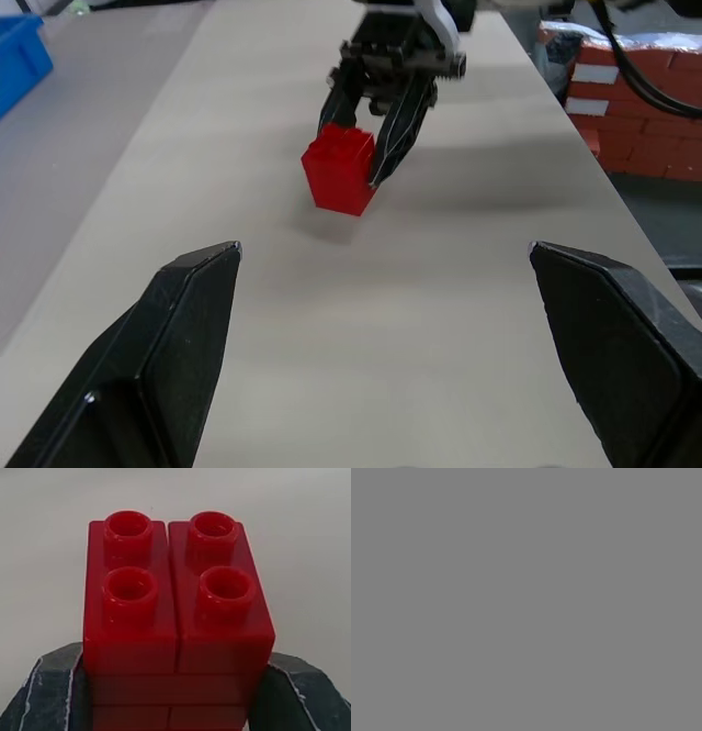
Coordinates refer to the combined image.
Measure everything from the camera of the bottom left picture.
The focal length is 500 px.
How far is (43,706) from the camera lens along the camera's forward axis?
0.068 m

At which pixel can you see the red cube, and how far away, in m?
(170, 634), 0.078 m

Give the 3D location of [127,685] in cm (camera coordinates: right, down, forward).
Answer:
(-0.8, 1.5, 8.4)

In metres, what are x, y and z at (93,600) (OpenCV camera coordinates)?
(-0.014, 0.000, 0.082)

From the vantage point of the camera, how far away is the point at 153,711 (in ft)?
0.295

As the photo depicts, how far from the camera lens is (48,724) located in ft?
0.213

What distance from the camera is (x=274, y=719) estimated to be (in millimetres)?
81

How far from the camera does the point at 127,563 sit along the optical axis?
0.087 meters

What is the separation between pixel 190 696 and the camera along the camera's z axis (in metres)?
0.088

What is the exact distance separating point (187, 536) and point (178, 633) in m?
0.024

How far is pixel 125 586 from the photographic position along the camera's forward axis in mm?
81

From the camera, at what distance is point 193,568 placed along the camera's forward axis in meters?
0.089
